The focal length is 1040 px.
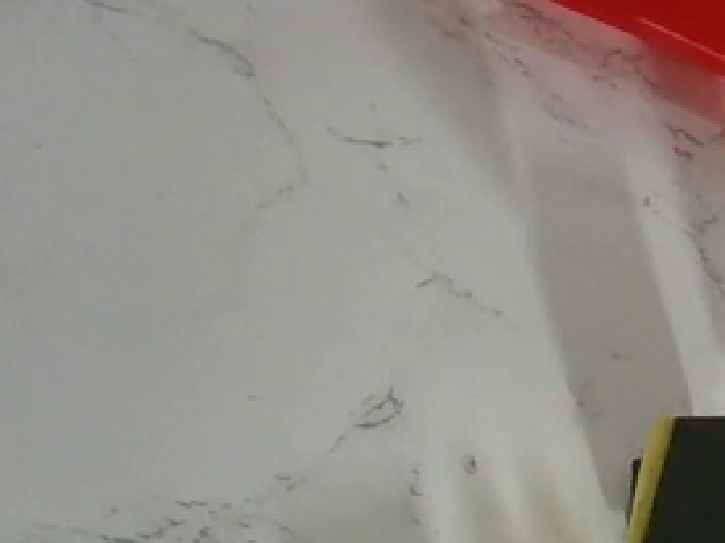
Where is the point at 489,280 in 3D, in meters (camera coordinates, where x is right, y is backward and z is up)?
(0.034, -0.275, -0.002)

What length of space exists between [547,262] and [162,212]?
0.10 meters

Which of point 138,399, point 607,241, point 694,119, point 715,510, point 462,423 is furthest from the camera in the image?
point 694,119

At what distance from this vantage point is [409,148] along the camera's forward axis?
0.916ft

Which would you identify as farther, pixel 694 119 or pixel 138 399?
pixel 694 119

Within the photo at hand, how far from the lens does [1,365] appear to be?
0.23 metres

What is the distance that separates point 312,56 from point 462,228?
0.195ft

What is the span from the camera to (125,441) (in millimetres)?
231

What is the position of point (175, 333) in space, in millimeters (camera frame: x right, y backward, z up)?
(-41, -242, -14)

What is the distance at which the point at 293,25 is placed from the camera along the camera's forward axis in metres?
0.28

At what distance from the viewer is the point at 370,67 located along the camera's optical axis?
0.28m

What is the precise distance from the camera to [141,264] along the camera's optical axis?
0.24m

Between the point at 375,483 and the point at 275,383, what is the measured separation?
33 mm

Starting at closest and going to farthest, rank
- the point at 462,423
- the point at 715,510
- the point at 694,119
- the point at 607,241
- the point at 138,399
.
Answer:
the point at 715,510 < the point at 138,399 < the point at 462,423 < the point at 607,241 < the point at 694,119

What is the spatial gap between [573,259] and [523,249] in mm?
16

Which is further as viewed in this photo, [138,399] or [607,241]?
[607,241]

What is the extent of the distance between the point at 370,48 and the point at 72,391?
11.9cm

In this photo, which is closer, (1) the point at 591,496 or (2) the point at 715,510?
(2) the point at 715,510

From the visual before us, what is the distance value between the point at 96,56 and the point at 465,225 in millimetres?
99

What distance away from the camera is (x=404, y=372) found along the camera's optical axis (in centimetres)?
25.8

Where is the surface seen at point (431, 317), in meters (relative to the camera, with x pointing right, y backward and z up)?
(0.018, -0.266, -0.012)

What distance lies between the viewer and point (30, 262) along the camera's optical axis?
0.24m

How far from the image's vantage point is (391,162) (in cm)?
27.6
